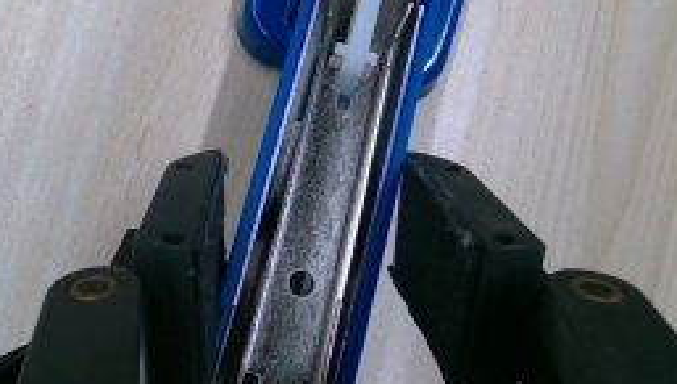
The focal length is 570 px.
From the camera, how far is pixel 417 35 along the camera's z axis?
0.099 metres

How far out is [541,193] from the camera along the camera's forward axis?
14.6cm

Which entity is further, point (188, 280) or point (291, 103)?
point (291, 103)

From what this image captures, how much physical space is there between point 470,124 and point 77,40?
0.096 meters

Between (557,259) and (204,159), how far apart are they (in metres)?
0.091

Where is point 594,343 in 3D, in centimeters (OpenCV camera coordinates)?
(2.7, 1.6, 6.5)

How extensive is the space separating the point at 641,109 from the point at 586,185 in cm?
2.7

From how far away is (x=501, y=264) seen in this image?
2.92 inches

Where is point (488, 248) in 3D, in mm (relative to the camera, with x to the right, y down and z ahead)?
(18, 7, 73)

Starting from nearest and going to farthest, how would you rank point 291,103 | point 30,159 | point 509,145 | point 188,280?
point 188,280
point 291,103
point 30,159
point 509,145

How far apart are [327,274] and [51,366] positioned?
45 mm

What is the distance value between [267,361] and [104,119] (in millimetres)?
71

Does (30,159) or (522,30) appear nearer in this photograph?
(30,159)

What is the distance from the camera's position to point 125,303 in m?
0.066

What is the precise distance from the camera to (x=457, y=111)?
0.475ft

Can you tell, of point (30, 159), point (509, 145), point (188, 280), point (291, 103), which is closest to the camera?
point (188, 280)

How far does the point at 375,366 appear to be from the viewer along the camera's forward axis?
0.129 metres

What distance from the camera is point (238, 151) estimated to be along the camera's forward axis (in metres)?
0.131

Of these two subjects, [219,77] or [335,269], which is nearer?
[335,269]

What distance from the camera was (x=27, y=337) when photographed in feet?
0.371

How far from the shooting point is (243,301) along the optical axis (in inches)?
3.50

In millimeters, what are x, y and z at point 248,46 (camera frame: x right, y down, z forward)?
(-21, -34, 134)
